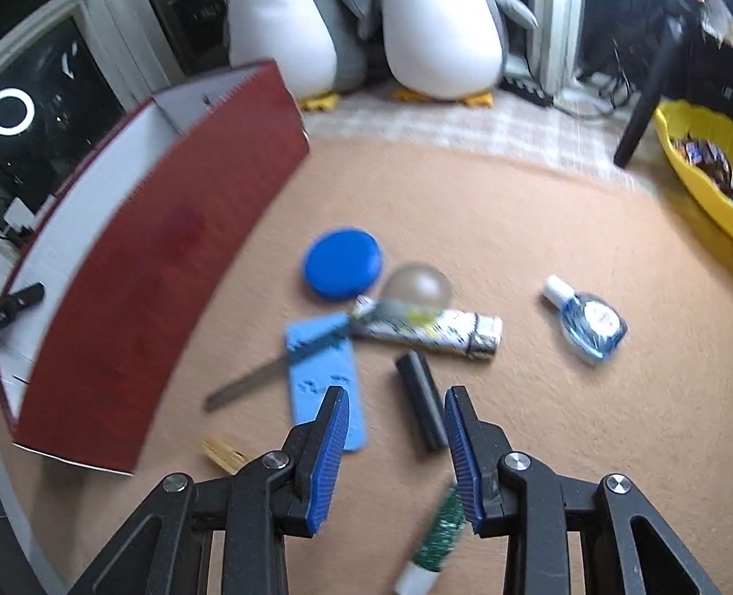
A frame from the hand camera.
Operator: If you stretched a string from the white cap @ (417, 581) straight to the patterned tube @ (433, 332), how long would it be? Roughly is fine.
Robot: about 13cm
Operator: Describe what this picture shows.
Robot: A robot gripper with two dark jaws reaches over a brown surface scattered with small objects, with a dark red box on the left, a yellow container on the right and two penguin figures at the back.
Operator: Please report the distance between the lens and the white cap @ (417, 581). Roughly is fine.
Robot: about 11cm
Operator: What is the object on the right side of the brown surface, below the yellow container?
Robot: a small clear blue bottle
